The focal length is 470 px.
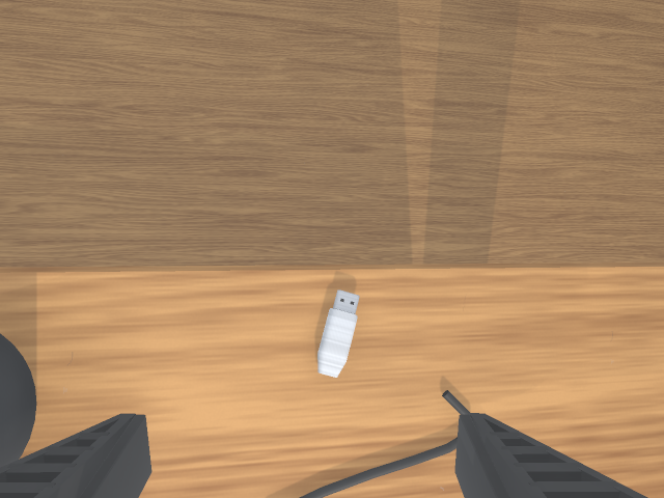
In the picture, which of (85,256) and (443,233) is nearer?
(85,256)

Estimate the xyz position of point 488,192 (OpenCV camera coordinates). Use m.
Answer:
(0.290, -0.105, 0.875)

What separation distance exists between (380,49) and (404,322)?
32.02 inches

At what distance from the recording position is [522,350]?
0.589 ft

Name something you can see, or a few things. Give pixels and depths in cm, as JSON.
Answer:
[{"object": "plug", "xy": [337, 334], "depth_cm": 16.2}]

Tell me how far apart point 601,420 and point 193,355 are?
155 millimetres

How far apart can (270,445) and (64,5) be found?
0.887 meters

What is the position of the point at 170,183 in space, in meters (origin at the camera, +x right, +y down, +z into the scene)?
(-0.264, -0.108, 0.769)

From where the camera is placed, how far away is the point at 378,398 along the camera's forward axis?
0.166m

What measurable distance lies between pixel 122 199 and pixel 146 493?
68.1 cm

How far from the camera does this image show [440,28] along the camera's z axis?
909 millimetres

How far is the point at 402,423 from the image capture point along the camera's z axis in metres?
0.167

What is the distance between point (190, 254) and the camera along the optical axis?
758 mm

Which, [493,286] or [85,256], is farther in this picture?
[85,256]

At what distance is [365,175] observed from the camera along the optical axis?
83.4cm

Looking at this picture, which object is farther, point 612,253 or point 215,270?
point 612,253

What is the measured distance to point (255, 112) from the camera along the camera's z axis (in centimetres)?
81.4

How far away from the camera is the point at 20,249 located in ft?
2.337
